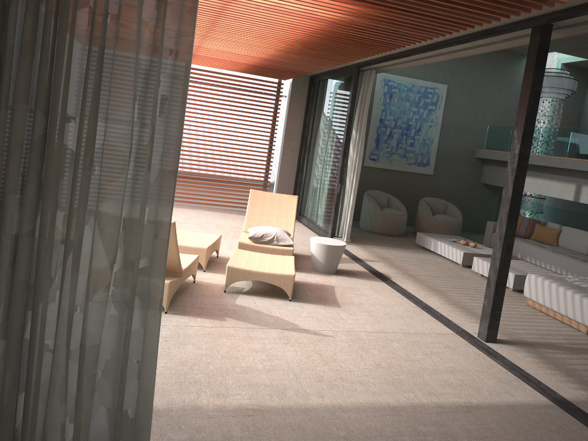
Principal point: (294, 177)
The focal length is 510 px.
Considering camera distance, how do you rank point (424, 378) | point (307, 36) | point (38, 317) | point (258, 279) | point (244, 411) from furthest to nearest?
point (307, 36) → point (258, 279) → point (424, 378) → point (244, 411) → point (38, 317)

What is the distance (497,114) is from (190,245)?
885 cm

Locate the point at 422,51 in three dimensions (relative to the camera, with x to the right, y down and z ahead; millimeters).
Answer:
(1593, -1563, 6271)

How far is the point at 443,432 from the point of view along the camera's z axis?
10.2ft

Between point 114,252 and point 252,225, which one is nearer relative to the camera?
point 114,252

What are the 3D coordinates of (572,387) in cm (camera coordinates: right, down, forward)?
(218, 165, 398)

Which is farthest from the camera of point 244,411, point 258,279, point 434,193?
point 434,193

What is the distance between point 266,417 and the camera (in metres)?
2.98

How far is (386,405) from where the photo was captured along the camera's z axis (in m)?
3.33

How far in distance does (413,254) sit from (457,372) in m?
4.48

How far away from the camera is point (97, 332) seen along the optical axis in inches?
74.3

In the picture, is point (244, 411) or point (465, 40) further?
point (465, 40)

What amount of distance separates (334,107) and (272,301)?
4730 millimetres

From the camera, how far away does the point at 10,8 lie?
169cm

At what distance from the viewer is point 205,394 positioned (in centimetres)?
315

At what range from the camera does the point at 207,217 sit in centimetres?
919

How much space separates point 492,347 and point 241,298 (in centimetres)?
239

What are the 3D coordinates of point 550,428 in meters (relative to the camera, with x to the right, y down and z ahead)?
(1.69, 1.65, 3.34)

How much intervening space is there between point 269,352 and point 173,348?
0.72 meters

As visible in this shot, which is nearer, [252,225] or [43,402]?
[43,402]

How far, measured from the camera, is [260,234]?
6.34 metres

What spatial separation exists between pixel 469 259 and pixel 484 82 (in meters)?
5.41

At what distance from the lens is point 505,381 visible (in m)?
3.97
